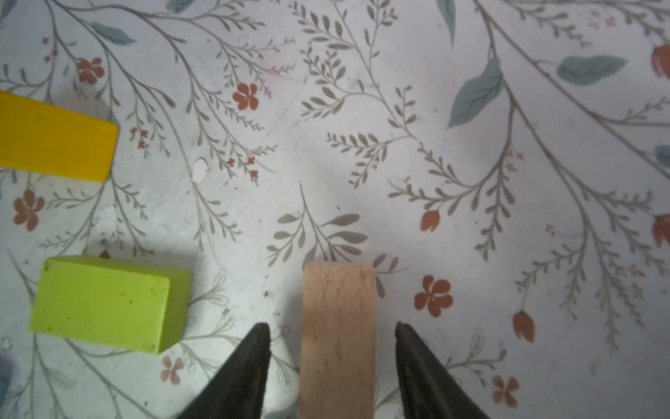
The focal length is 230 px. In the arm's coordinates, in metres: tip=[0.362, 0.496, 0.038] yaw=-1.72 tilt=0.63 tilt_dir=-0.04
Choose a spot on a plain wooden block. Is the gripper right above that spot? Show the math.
Plain wooden block: at (338, 294)
Spot straight below the gripper: (330, 337)
Gap right in the image ≈ 0.004 m
Gap up in the image ≈ 0.016 m
Image right, in the arm's axes = (cos(yaw), sin(yaw)) = (cos(-1.72), sin(-1.72)) = (-0.149, -0.989)
Image up, in the arm's axes = (-sin(yaw), cos(yaw)) = (0.989, -0.149)
Move = gap right · image right + gap up · image up = 0.004 · (-0.149, -0.989) + 0.016 · (0.989, -0.149) = (0.015, -0.006) m
Goal = tip + move = (0.362, 0.496) + (0.015, -0.006) = (0.377, 0.490) m
Length of the move = √(0.015² + (-0.006)²) = 0.016 m
Lined up (within 0.02 m)? 0.016 < 0.02, so yes
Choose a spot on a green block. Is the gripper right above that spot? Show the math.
Green block: at (105, 301)
Spot straight below the gripper: (330, 337)
Gap right in the image ≈ -0.095 m
Gap up in the image ≈ 0.013 m
Image right, in the arm's axes = (cos(yaw), sin(yaw)) = (cos(-1.72), sin(-1.72)) = (-0.149, -0.989)
Image up, in the arm's axes = (-sin(yaw), cos(yaw)) = (0.989, -0.149)
Move = gap right · image right + gap up · image up = -0.095 · (-0.149, -0.989) + 0.013 · (0.989, -0.149) = (0.027, 0.092) m
Goal = tip + move = (0.362, 0.496) + (0.027, 0.092) = (0.389, 0.588) m
Length of the move = √(0.027² + 0.092²) = 0.096 m
Lined up (within 0.02 m)? 0.096 ≥ 0.02, so no
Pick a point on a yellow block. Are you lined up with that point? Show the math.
Yellow block: at (57, 141)
Spot straight below the gripper: (330, 337)
Gap right in the image ≈ -0.126 m
Gap up in the image ≈ 0.079 m
Image right, in the arm's axes = (cos(yaw), sin(yaw)) = (cos(-1.72), sin(-1.72)) = (-0.149, -0.989)
Image up, in the arm's axes = (-sin(yaw), cos(yaw)) = (0.989, -0.149)
Move = gap right · image right + gap up · image up = -0.126 · (-0.149, -0.989) + 0.079 · (0.989, -0.149) = (0.097, 0.113) m
Goal = tip + move = (0.362, 0.496) + (0.097, 0.113) = (0.459, 0.609) m
Length of the move = √(0.097² + 0.113²) = 0.149 m
Lined up (within 0.02 m)? 0.149 ≥ 0.02, so no
